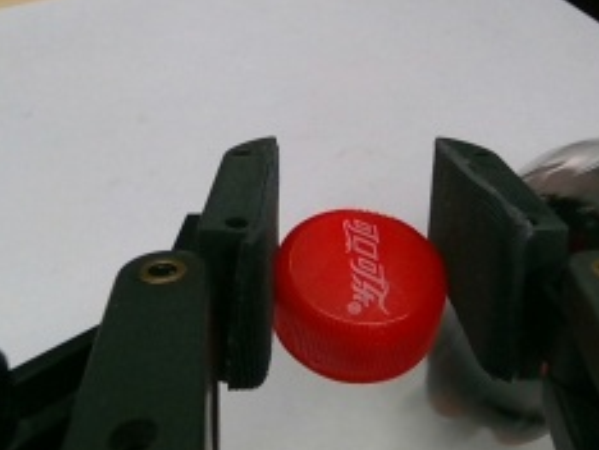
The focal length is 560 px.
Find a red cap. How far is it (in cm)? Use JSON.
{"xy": [359, 292], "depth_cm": 9.1}
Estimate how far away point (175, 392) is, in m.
0.05
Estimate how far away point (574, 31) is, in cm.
49.9
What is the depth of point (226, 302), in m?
0.08
